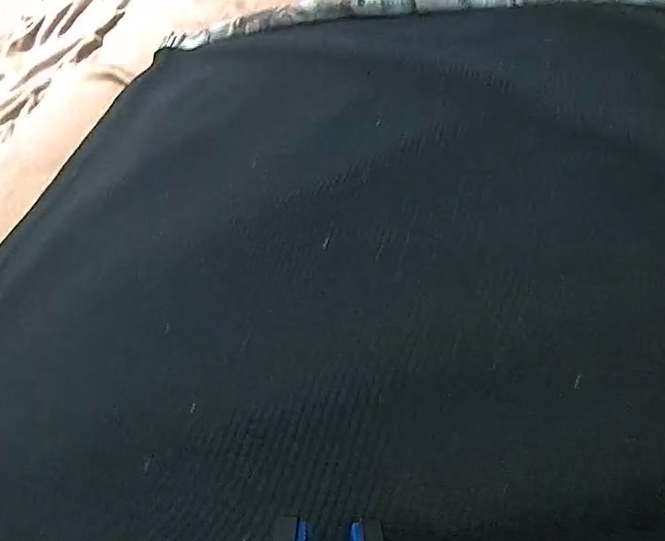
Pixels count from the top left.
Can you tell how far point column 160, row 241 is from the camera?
About 0.214 meters from the camera.
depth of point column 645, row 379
Approximately 0.122 meters.
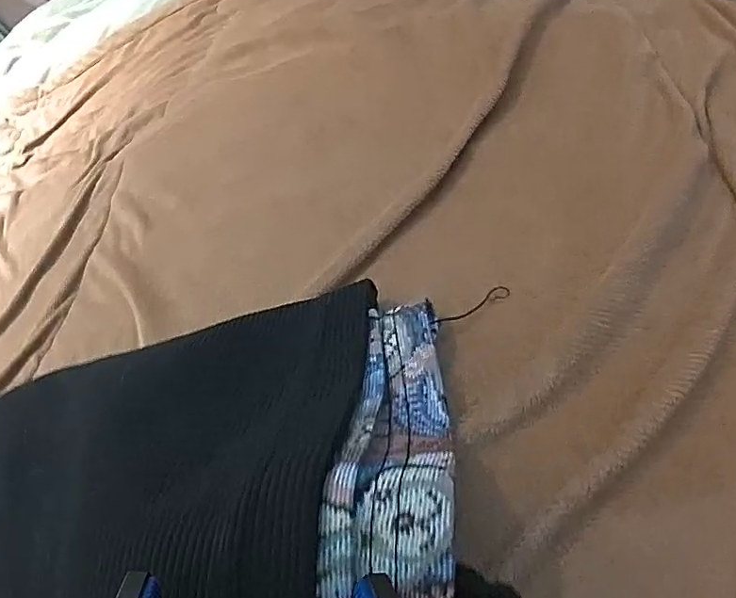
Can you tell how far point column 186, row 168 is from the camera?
About 0.420 meters from the camera.
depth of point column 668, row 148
Approximately 0.259 meters.
